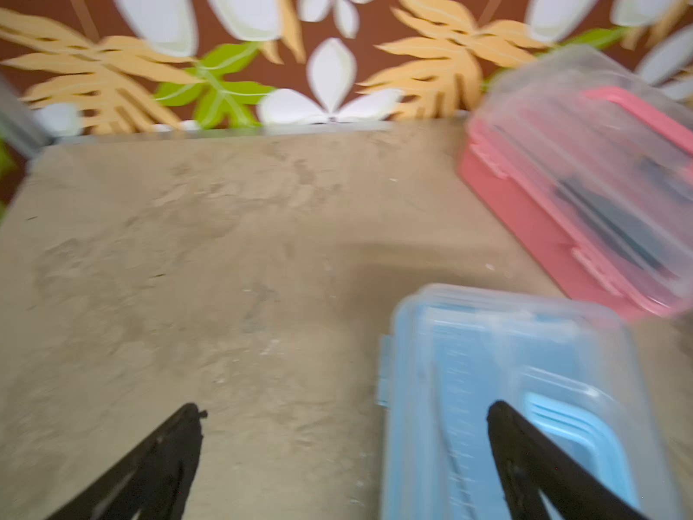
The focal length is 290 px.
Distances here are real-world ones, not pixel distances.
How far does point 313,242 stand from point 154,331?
20.1 cm

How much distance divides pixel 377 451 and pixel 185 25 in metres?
0.517

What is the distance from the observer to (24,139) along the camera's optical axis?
1.507 ft

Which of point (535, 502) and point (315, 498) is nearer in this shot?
point (535, 502)

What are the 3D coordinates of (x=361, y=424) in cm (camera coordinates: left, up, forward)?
(-1.4, -14.9, 28.2)

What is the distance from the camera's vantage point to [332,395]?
0.293 meters

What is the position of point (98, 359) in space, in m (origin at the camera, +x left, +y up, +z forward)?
(0.263, -0.099, 0.309)

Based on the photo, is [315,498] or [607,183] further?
[607,183]

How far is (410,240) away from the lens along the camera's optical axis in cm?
37.3

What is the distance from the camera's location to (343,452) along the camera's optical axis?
0.272 m

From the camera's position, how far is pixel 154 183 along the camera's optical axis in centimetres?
41.7

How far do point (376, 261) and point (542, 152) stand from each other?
212mm

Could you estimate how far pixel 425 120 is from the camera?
494 mm

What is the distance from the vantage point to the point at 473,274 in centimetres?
35.3

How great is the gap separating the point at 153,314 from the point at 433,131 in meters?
0.461

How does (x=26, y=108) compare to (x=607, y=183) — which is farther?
(x=26, y=108)

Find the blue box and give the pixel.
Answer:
[510, 382]

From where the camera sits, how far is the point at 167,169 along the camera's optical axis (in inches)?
16.86
